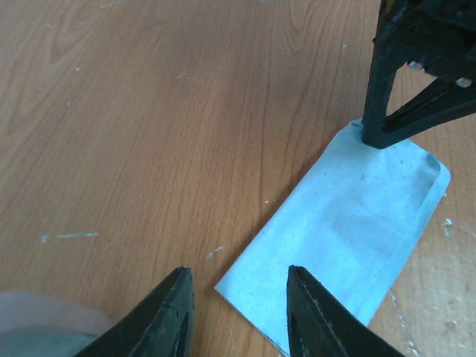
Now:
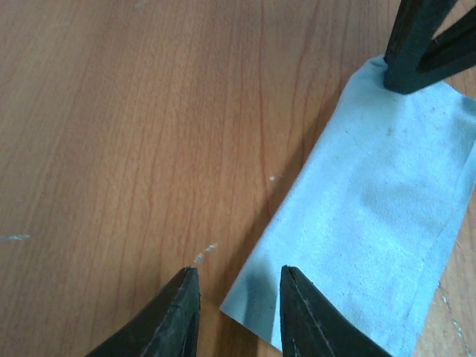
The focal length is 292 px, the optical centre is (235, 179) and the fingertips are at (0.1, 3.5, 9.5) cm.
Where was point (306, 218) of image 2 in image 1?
[286, 234]
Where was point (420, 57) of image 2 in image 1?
[382, 121]
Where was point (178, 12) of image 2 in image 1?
[207, 81]
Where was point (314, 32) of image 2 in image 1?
[307, 94]
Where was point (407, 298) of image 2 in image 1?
[358, 302]
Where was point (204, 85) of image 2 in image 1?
[222, 134]
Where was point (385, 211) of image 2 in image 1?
[349, 236]
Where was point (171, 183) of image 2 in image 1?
[194, 202]
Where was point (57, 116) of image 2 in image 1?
[120, 154]
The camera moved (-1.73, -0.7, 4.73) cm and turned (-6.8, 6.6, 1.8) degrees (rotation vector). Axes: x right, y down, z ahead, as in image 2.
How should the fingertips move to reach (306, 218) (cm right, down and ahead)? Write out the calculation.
In image 1: (286, 234)
Lens distortion: small
Corrected for the turn = (286, 234) rotated by (6.8, -6.6, -1.8) degrees = (252, 197)
Parallax in x = 252 - 306 = -54 px
Pixels from centre = 252 - 235 = 17 px
Depth = (focal length * move right - pixels from centre * move ahead) / parallax = (292 * (-1.73) - 17 * 4.73) / (-54) = (-505.16 - 80.41) / (-54) = -585.57 / (-54) = 10.8 cm
Right of the camera = (x - centre x) * depth / focal length = (306 - 235) * 10.8 / 292 = 2.6 cm
Down from the camera = (y - centre y) * depth / focal length = (218 - 179) * 10.8 / 292 = 1.4 cm
Offset = (right, down, depth) - fingertips = (2.6, 1.4, 10.8) - (0.1, 3.5, 9.5) = (2.5, -2.1, 1.3) cm
Between the fingers? no
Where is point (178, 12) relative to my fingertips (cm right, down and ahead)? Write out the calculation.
In image 1: (207, 81)
Lens distortion: small
Corrected for the turn = (207, 81) rotated by (6.8, -6.6, -1.8) degrees = (166, 40)
Parallax in y = 40 - 12 = 28 px
Pixels from centre = 40 - 179 = -139 px
Depth = (focal length * move down - pixels from centre * move ahead) / parallax = (292 * (-0.7) - (-139) * 4.73) / 28 = (-204.4 - (-657.47)) / 28 = 453.07 / 28 = 16.2 cm
Right of the camera = (x - centre x) * depth / focal length = (178 - 235) * 16.2 / 292 = -3.2 cm
Down from the camera = (y - centre y) * depth / focal length = (12 - 179) * 16.2 / 292 = -9.3 cm
Offset = (right, down, depth) - fingertips = (-3.2, -9.3, 16.2) - (0.1, 3.5, 9.5) = (-3.3, -12.8, 6.7) cm
Between the fingers? no
